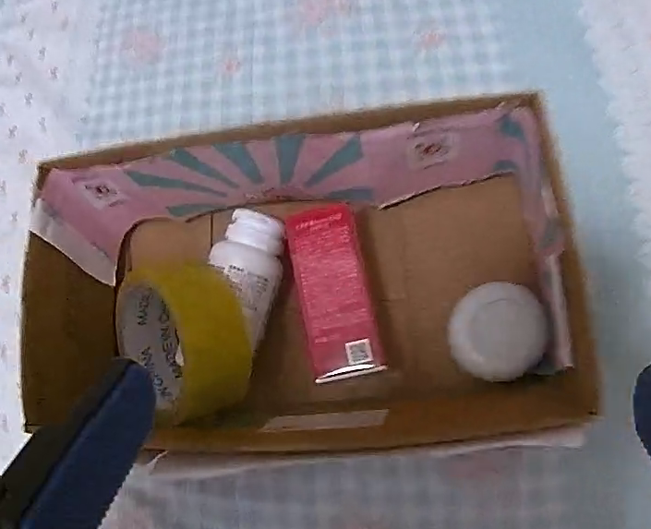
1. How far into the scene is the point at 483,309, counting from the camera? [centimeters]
30.6 cm
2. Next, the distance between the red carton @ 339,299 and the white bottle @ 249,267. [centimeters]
5.8 cm
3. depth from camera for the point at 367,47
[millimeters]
408 mm
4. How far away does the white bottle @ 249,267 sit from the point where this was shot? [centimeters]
34.4 cm
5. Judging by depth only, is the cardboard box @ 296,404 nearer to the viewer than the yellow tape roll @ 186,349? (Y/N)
N
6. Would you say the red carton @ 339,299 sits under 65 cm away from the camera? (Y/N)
Y
